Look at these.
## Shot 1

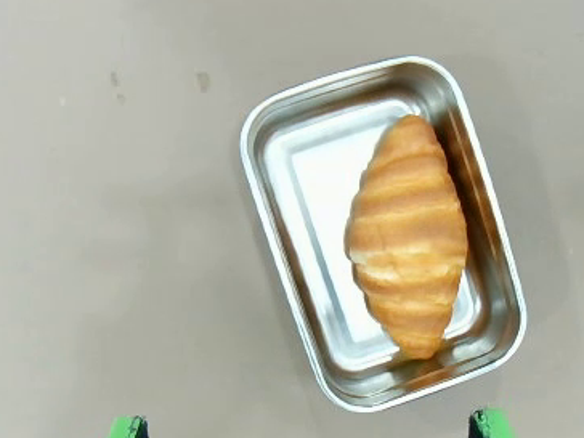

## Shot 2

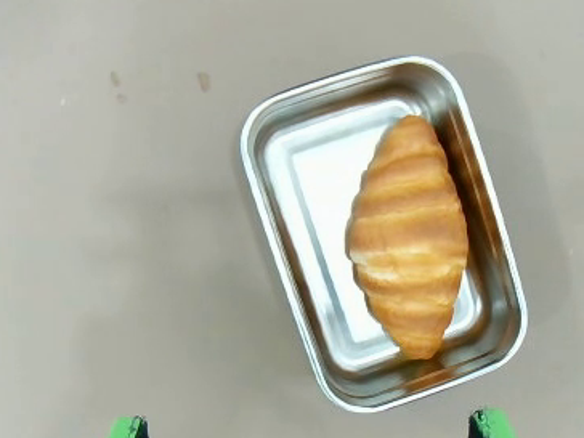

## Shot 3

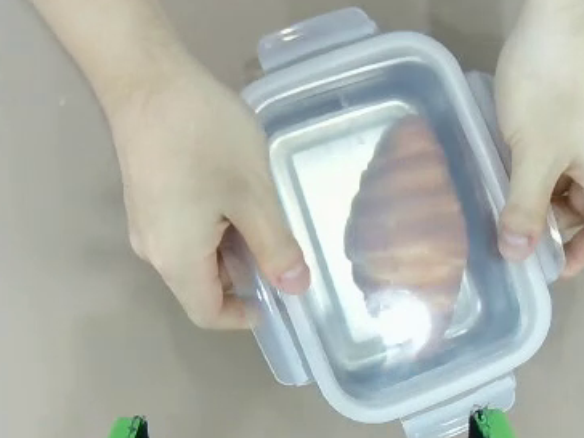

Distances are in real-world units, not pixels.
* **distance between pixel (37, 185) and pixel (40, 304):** 3.1 inches
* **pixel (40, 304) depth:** 14.2 inches
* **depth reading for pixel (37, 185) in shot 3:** 14.1 inches
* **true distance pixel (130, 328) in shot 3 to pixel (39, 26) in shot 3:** 8.4 inches
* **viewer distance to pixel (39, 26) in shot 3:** 14.0 inches
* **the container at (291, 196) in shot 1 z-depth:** 14.3 inches
